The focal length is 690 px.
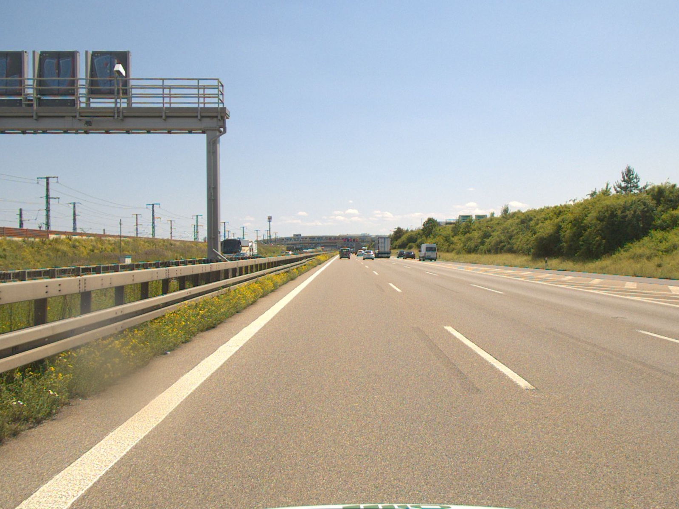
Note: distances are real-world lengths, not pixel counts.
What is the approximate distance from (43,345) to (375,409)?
3.33 metres

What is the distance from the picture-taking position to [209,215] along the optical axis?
2459cm

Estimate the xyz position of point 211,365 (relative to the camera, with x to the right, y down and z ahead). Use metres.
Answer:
(-1.64, 1.36, 8.86)

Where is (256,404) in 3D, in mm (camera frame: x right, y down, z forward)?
(-803, 1396, 6697)

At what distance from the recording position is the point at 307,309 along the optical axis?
1685 cm

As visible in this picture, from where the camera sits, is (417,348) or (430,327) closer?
(417,348)

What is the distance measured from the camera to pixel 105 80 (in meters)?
25.4

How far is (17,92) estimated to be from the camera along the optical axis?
25693mm

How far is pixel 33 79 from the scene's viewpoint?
24.4 metres

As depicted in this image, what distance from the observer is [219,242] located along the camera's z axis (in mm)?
24634

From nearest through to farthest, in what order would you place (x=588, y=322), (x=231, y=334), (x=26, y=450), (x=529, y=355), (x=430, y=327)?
(x=26, y=450) < (x=529, y=355) < (x=231, y=334) < (x=430, y=327) < (x=588, y=322)

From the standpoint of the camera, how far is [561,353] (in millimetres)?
9912

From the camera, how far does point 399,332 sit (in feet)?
40.7

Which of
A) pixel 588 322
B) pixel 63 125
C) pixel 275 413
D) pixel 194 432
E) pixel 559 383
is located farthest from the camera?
pixel 63 125

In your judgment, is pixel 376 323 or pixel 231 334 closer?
pixel 231 334

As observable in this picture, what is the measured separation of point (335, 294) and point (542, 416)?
1670 centimetres

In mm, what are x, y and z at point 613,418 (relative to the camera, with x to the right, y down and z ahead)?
(2477, 1411, 6130)

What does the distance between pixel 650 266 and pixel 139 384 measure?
43.7 m

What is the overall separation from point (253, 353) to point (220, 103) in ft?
53.6

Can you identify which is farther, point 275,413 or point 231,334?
point 231,334

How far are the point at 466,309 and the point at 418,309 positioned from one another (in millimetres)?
1200

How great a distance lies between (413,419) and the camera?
6.11 m

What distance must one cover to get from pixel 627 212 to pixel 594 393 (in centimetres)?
5633
